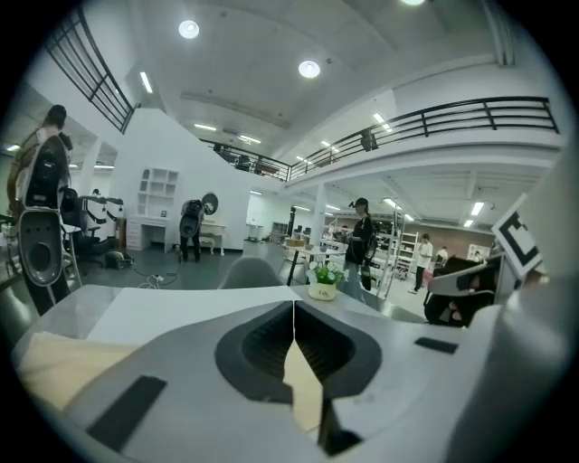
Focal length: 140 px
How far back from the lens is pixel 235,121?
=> 574.1 cm
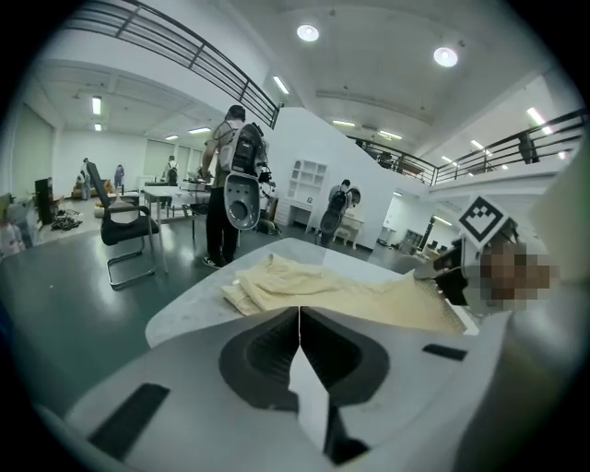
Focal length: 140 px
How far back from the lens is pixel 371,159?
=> 332.1 cm
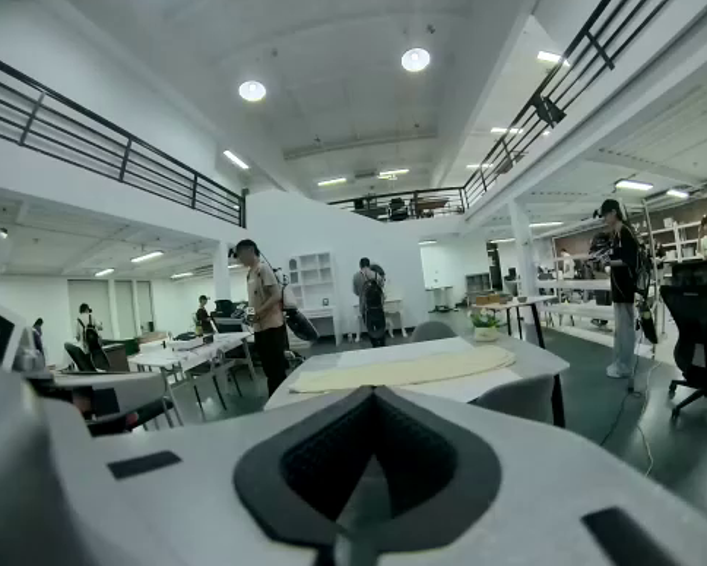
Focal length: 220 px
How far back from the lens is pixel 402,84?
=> 449.9 cm
